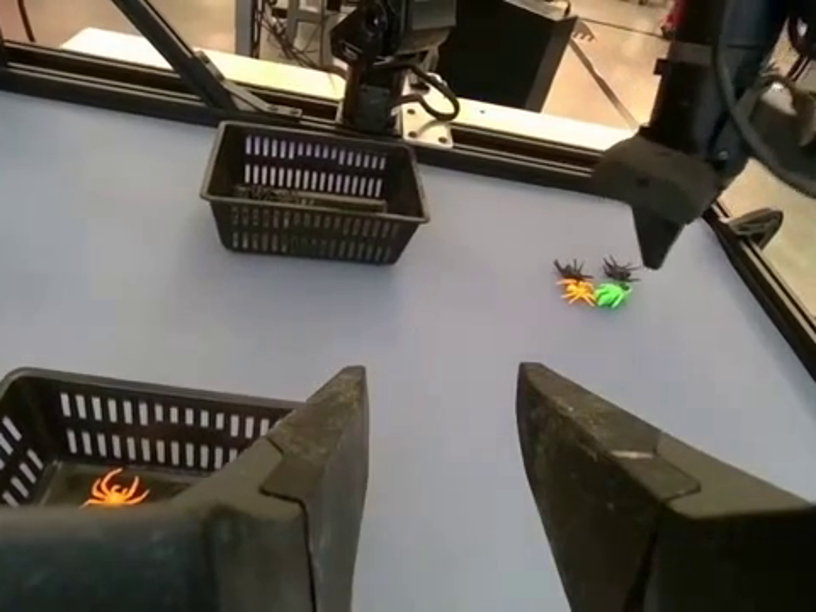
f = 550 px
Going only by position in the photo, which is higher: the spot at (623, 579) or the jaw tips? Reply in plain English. In the photo, the jaw tips appear higher than the spot at (623, 579).
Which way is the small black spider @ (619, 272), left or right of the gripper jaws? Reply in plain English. With the gripper as reference, the small black spider @ (619, 272) sits to the right.
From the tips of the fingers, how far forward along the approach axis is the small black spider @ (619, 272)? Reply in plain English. Depth-wise, along the approach, the small black spider @ (619, 272) lies in front of the fingers by 35.7 cm.
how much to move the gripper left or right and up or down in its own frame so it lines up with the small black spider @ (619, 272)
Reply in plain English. To line the gripper up with the small black spider @ (619, 272) in its own frame, it should move 19.0 cm right and 8.6 cm down.
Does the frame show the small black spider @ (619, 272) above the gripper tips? Yes.
